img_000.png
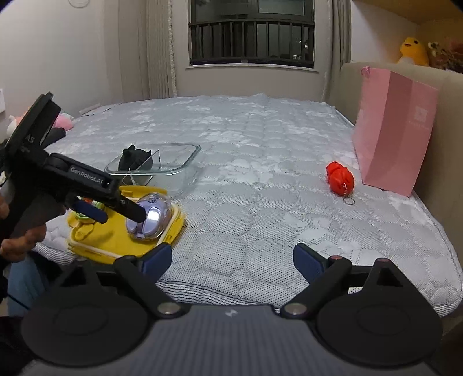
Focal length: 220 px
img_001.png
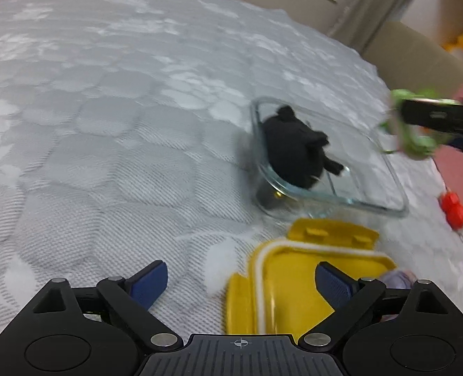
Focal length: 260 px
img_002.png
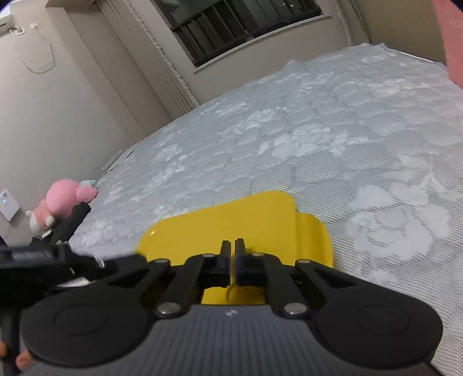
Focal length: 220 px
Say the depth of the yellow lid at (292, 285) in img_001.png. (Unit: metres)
roughly 0.202 meters
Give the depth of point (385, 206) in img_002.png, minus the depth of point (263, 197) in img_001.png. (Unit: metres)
-0.071 meters
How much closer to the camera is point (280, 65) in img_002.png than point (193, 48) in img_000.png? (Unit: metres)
0.356 meters
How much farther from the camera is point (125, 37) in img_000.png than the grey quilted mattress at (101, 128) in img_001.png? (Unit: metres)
1.335 meters
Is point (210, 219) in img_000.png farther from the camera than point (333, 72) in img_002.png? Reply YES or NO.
NO
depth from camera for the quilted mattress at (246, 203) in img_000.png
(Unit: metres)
roughly 0.374 meters
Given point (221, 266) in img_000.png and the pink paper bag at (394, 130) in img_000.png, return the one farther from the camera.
the pink paper bag at (394, 130) in img_000.png
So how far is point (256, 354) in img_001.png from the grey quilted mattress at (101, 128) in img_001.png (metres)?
roughly 0.254 meters
